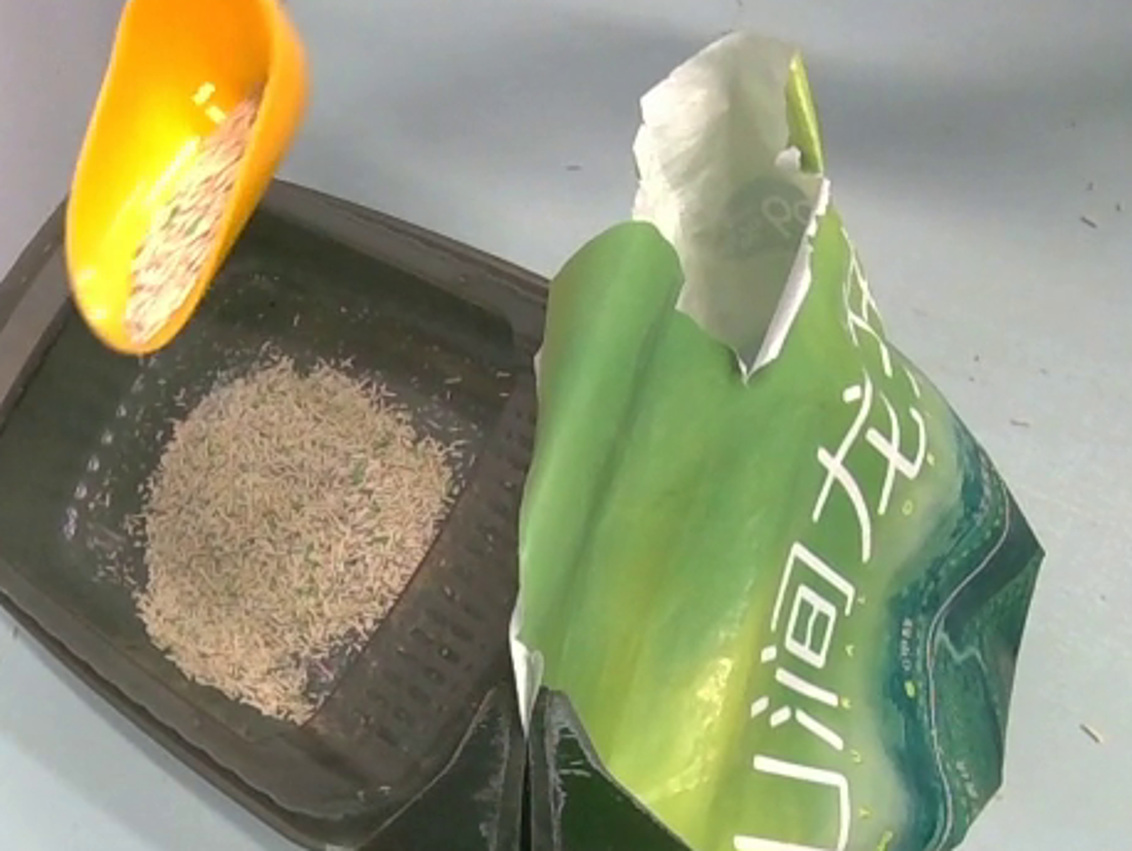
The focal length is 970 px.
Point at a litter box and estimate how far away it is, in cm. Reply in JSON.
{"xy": [45, 426], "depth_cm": 50.2}
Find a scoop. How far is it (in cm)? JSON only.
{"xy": [203, 43], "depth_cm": 29.6}
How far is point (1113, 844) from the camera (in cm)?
35.3
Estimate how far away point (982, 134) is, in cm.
44.9
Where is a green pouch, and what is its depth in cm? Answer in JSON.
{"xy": [787, 669], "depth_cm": 21.1}
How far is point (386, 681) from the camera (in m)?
0.450
